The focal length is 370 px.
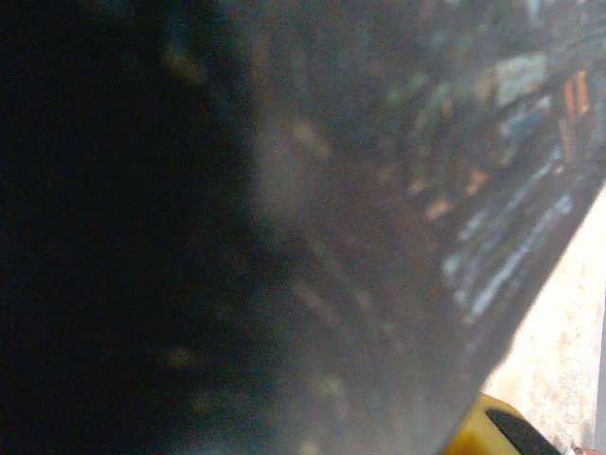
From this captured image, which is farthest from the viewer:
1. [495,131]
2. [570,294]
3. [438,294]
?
[570,294]

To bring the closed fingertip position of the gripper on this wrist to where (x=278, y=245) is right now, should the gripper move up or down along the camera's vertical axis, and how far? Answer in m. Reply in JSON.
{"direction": "up", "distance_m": 0.029}

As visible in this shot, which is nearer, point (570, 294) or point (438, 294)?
point (438, 294)

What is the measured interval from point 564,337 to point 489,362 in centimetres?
16.8

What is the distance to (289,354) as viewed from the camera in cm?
12.9

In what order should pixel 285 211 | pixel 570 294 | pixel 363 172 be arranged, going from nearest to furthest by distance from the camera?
pixel 285 211 → pixel 363 172 → pixel 570 294

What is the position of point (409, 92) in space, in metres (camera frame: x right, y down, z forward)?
(0.052, -0.063, 0.169)

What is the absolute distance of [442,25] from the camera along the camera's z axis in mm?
186

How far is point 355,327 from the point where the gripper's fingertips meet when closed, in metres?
0.062

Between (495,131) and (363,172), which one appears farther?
(495,131)

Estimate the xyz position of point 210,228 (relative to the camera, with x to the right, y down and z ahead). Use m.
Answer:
(-0.025, 0.000, 0.106)

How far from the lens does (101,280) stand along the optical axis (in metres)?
0.088

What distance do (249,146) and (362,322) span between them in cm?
8.6

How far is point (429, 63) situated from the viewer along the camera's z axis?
0.179 m

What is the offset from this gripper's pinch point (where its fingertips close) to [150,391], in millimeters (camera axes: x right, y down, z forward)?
(-39, 8, 3)

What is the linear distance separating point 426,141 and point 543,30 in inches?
7.17

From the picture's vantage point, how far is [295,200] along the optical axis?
128 mm

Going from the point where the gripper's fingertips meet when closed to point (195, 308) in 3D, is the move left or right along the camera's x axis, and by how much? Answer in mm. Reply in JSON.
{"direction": "left", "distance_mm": 29}

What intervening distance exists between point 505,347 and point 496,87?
0.169 metres

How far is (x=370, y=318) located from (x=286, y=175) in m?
0.073

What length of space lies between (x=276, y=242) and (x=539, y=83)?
268mm

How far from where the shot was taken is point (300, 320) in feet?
0.432

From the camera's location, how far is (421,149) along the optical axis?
17.8 cm

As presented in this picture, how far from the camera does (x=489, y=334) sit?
0.763ft

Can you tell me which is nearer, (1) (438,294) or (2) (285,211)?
(2) (285,211)

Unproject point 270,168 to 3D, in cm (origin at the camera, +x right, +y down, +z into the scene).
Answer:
(-0.8, -2.0, 12.0)

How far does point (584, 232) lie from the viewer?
376 millimetres
